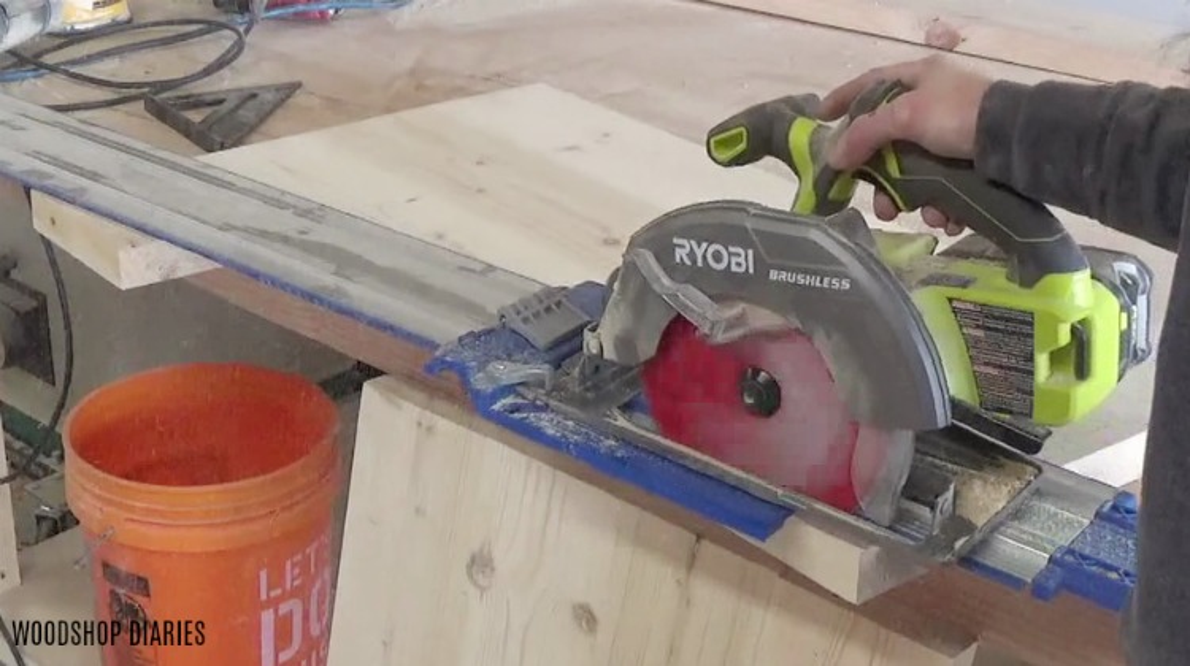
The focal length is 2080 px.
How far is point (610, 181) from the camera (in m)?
1.887
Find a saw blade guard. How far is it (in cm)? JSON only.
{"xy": [792, 319], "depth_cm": 122.5}
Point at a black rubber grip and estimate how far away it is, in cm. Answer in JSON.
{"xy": [981, 210], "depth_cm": 136.5}
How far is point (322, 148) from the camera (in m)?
1.901
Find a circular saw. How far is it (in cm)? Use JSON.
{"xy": [859, 335], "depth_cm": 120.0}
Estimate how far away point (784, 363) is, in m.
1.247
